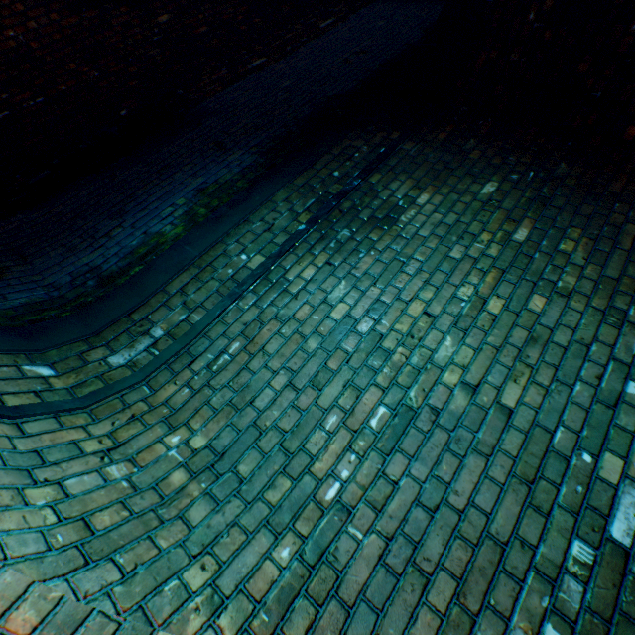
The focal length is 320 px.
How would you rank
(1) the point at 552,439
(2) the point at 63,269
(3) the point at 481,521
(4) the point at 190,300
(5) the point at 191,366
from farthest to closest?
(2) the point at 63,269
(4) the point at 190,300
(5) the point at 191,366
(1) the point at 552,439
(3) the point at 481,521

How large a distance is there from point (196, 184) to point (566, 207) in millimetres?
3008

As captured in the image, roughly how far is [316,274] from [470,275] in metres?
1.01

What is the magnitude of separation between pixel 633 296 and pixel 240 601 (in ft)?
8.28

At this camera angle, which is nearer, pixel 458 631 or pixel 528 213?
pixel 458 631

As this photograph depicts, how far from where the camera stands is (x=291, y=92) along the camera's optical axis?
12.2 ft

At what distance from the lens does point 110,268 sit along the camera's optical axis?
2436 mm

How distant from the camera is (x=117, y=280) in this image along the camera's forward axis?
2.36 m

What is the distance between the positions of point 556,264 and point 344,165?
6.05 feet

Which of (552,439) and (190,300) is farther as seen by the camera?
(190,300)

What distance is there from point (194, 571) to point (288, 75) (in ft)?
15.9

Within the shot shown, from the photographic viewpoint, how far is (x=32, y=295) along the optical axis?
2209 millimetres

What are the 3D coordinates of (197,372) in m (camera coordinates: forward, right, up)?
(1.86, -0.70, -0.32)

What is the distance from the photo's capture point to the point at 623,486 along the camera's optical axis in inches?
54.2

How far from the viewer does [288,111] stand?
138 inches

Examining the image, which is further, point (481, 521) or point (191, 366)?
point (191, 366)

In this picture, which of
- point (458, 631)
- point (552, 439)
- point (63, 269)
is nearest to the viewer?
point (458, 631)

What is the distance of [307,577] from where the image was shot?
4.09 feet

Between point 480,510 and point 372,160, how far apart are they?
2663 millimetres

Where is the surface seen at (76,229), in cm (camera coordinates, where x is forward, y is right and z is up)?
(272, -206, 75)

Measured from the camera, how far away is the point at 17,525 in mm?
962

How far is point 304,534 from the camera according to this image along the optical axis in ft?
4.48

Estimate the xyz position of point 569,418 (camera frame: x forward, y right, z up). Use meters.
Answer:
(1.54, 1.22, -0.49)
